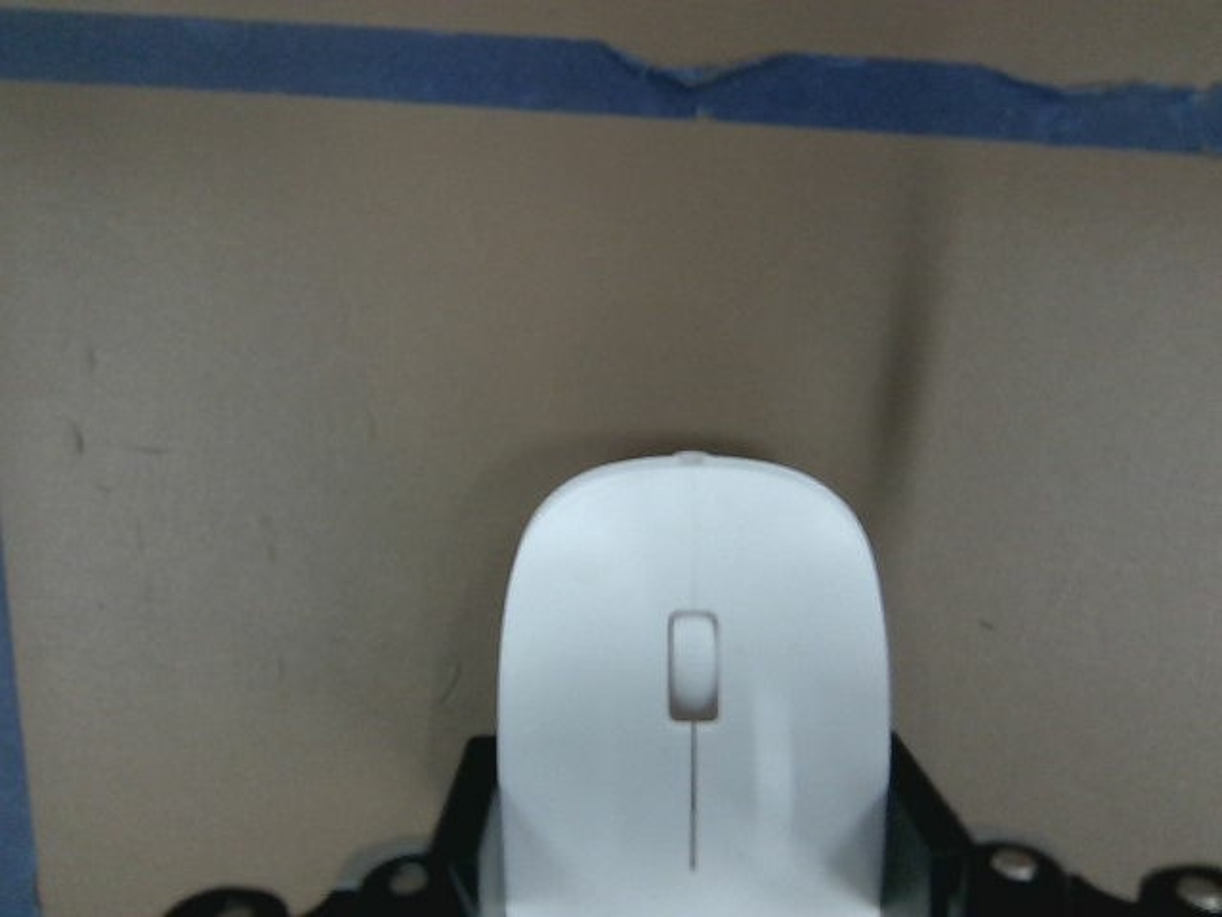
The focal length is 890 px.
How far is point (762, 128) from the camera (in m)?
0.129
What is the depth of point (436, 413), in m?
0.142
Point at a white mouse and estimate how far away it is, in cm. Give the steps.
Location: (688, 669)
Edge pixels: (501, 684), (886, 684)
Span in the image = 886 − 501 = 385 px
Real span ≈ 5.6 cm
Distance = focal length × real span ÷ span in the image = 890 × 5.6 ÷ 385 = 12.9 cm
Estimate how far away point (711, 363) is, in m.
0.138
